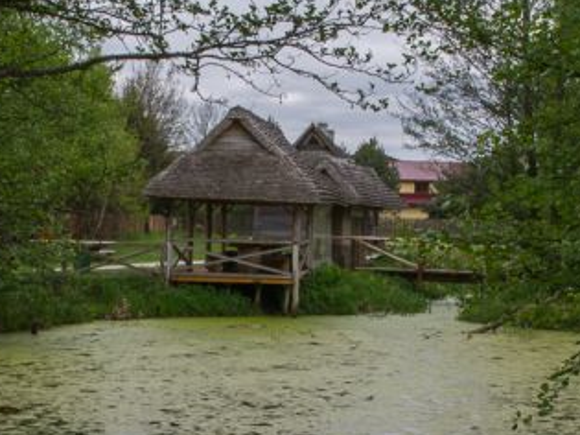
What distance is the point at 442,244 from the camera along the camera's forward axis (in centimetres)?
555

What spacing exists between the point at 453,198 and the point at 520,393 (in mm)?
5963

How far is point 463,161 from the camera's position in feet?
73.4

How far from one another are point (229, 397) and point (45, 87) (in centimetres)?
455

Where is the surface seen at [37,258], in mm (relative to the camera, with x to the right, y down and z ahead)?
(-1137, 188, 4554)

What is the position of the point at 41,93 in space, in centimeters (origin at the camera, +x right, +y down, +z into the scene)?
(-157, -78, 644)

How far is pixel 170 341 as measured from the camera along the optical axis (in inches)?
590

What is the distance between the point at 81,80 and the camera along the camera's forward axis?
4.87 metres

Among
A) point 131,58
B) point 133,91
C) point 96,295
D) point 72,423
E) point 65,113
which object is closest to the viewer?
point 131,58

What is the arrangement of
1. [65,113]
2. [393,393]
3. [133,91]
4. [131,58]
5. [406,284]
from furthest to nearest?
[133,91] > [406,284] > [393,393] > [65,113] > [131,58]

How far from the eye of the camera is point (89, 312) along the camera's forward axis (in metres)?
17.4

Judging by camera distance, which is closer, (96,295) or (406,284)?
(96,295)

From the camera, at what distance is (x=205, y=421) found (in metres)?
9.31

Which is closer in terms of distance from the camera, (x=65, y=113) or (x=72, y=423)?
(x=65, y=113)

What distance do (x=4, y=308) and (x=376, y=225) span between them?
17789 millimetres

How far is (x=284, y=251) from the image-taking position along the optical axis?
72.0ft

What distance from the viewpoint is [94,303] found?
58.8ft

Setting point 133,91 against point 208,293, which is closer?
point 208,293

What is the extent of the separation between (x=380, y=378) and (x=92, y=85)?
25.6 ft

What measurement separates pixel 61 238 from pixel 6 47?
40.3 inches

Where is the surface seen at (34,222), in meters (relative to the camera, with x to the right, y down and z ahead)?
(-1.18, 0.02, 4.67)

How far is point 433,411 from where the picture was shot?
32.7 ft

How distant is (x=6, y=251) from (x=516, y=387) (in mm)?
8232
